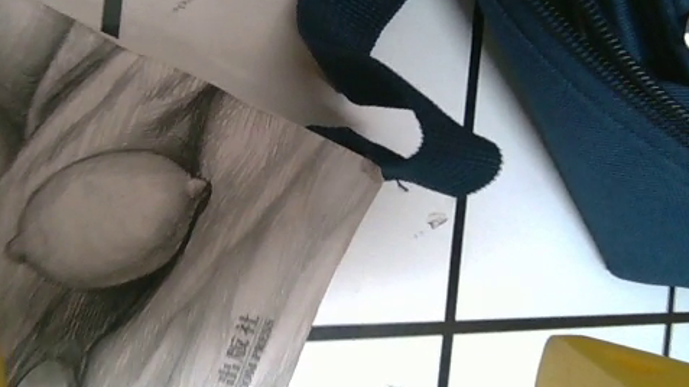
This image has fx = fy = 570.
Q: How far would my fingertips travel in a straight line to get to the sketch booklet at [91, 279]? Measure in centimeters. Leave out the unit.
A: 3.9
